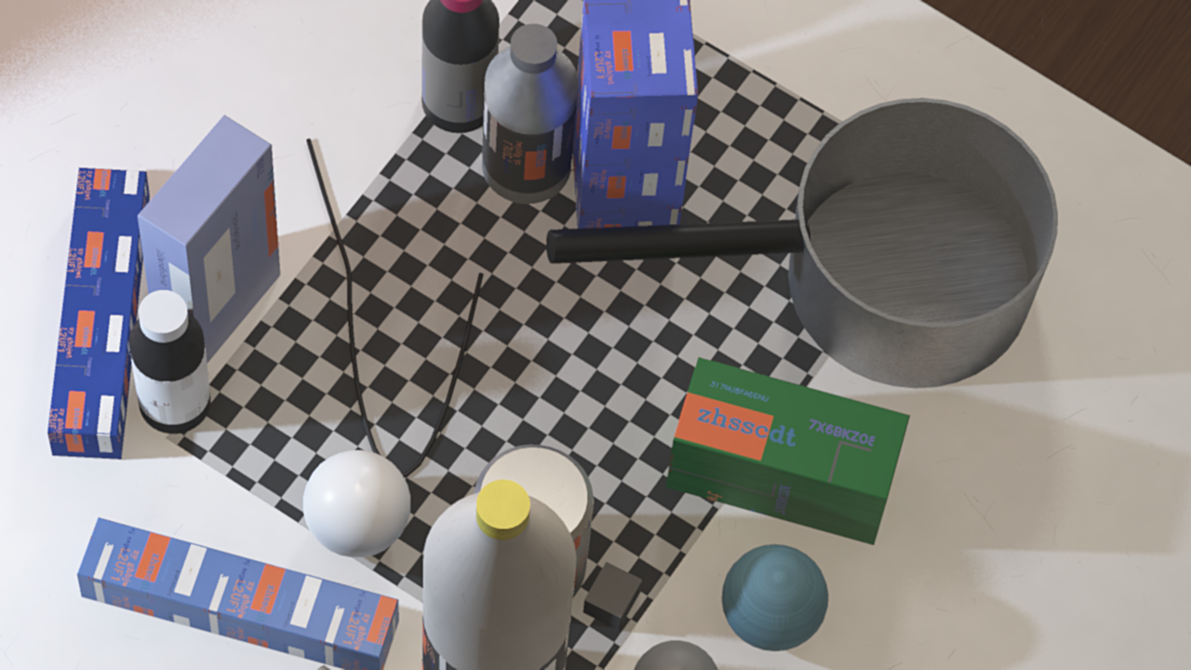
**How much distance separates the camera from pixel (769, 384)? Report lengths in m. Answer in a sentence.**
In camera coordinates, pixel (769, 384) has a depth of 2.31 meters.

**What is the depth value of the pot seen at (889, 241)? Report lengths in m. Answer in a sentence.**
The distance between the lens and the pot seen at (889, 241) is 2.44 meters.

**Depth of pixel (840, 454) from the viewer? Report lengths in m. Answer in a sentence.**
The range from the camera to pixel (840, 454) is 2.29 meters.

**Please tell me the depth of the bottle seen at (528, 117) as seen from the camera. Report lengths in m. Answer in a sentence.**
The photo places the bottle seen at (528, 117) at a depth of 2.35 meters.

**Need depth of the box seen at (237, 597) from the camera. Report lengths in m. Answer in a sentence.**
The box seen at (237, 597) appears at a camera distance of 2.27 meters.

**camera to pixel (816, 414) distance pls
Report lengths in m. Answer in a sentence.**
Along the camera's viewing axis, pixel (816, 414) is 2.31 meters out.

